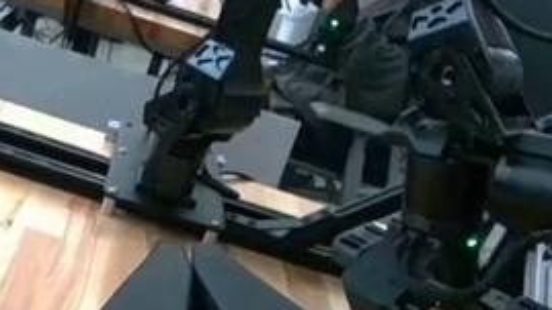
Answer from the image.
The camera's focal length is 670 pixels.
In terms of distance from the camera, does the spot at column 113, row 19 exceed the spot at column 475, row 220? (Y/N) Y
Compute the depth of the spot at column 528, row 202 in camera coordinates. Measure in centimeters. It's about 47.1 centimetres away.
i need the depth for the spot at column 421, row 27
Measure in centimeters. It's 50.6 centimetres away.
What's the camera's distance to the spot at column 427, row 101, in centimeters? Roughly 50.4 centimetres.
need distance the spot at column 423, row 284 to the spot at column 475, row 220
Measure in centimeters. About 5.9 centimetres apart.
